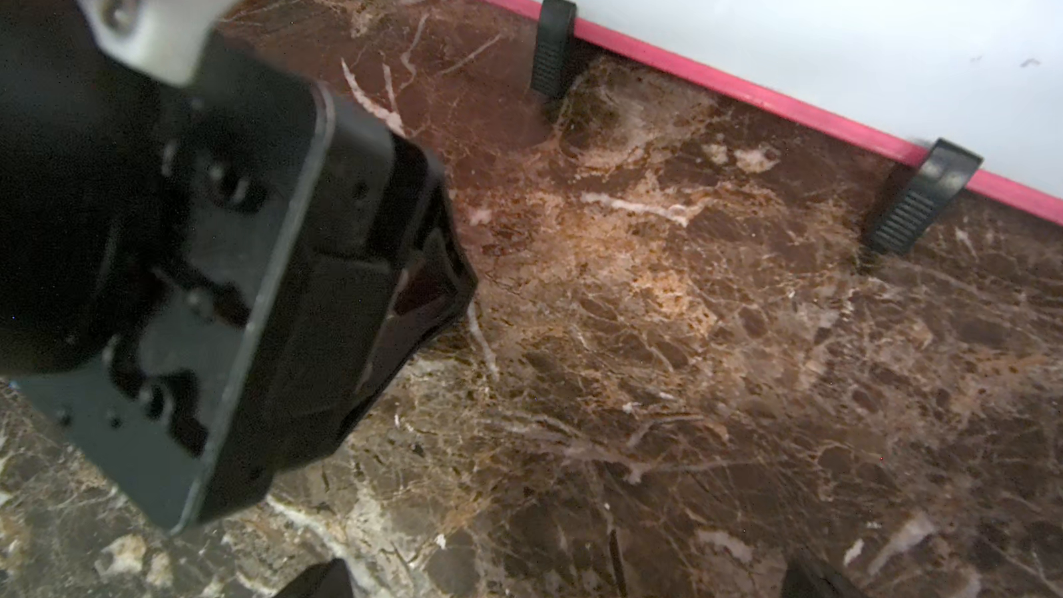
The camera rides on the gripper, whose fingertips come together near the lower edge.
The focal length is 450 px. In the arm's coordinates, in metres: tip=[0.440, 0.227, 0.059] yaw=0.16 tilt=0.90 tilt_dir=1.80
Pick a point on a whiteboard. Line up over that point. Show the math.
Whiteboard: pixel (1015, 39)
Going straight down, the gripper lands at: (571, 579)
Gap right in the image ≈ 0.127 m
Gap up in the image ≈ 0.127 m
Image right, in the arm's axes = (cos(yaw), sin(yaw)) = (cos(0.16), sin(0.16)) = (0.987, 0.159)
Image up, in the arm's axes = (-sin(yaw), cos(yaw)) = (-0.159, 0.987)
Move = gap right · image right + gap up · image up = 0.127 · (0.987, 0.159) + 0.127 · (-0.159, 0.987) = (0.105, 0.146) m
Goal = tip + move = (0.440, 0.227) + (0.105, 0.146) = (0.545, 0.373) m
Length of the move = √(0.105² + 0.146²) = 0.180 m
Lined up already (within 0.02 m)? 0.180 ≥ 0.02, so no
